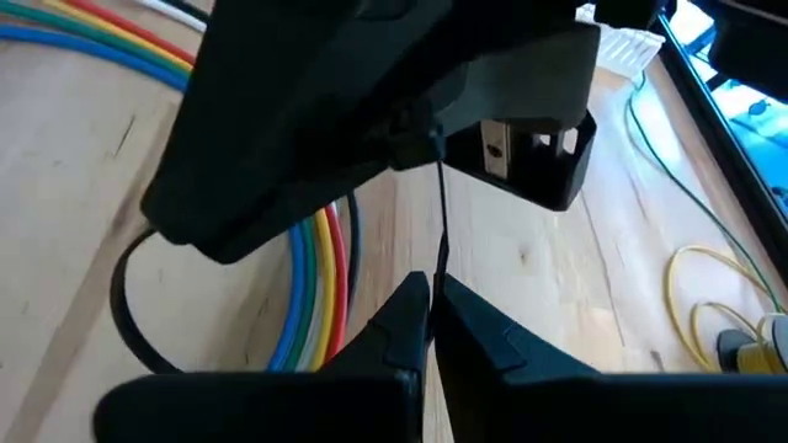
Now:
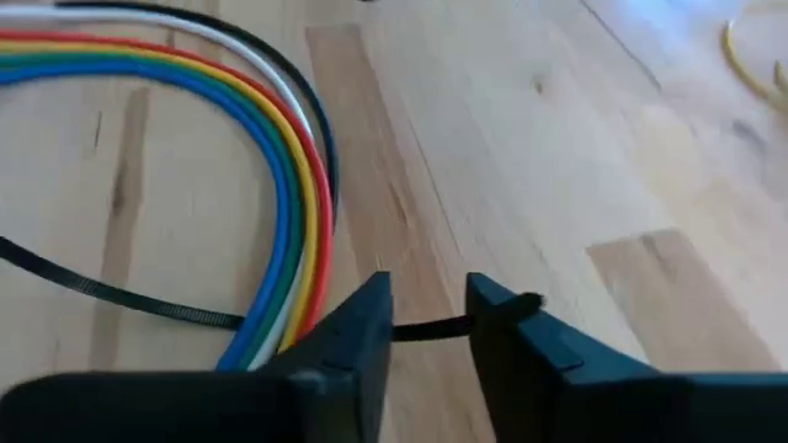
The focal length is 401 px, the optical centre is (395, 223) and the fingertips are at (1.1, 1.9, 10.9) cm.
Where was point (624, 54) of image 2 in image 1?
[596, 251]
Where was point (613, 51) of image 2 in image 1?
[588, 243]
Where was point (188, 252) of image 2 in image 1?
[170, 304]
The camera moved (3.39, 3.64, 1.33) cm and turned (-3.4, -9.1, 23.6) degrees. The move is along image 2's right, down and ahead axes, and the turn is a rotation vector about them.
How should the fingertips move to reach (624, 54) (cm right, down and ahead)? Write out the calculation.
Match in image 1: (596, 251)
Lens distortion: small
With the camera's turn undone = (596, 251) rotated by (3.4, 9.1, -23.6) degrees = (671, 124)
Parallax in y = 124 - 54 = 70 px
Pixels from centre = 124 - 223 = -99 px
Depth = (focal length × move down - pixels from centre × move ahead) / parallax = (401 × 3.64 - (-99) × 1.33) / 70 = (1459.64 - (-131.67)) / 70 = 1591.31 / 70 = 22.7 cm
Right of the camera ≈ 13.2 cm
Down from the camera ≈ -9.7 cm
From the fingertips = (right, down, depth) - fingertips = (13.2, -9.7, 22.7) - (1.1, 1.9, 10.9) = (12.1, -11.6, 11.8) cm
If I closed now, would that point be between the fingertips? no
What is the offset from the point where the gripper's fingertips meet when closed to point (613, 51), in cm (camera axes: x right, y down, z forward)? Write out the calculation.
Match in image 1: (588, 243)
Lens distortion: small
With the camera's turn undone = (588, 243) rotated by (3.4, 9.1, -23.6) degrees = (659, 120)
Parallax in y = 120 - 51 = 69 px
Pixels from centre = 120 - 223 = -103 px
Depth = (focal length × move down - pixels from centre × move ahead) / parallax = (401 × 3.64 - (-103) × 1.33) / 69 = (1459.64 - (-136.99)) / 69 = 1596.63 / 69 = 23.1 cm
Right of the camera ≈ 12.7 cm
Down from the camera ≈ -10.1 cm
From the fingertips = (right, down, depth) - fingertips = (12.7, -10.1, 23.1) - (1.1, 1.9, 10.9) = (11.6, -12.0, 12.2) cm
If I closed now, would that point be between the fingertips? no
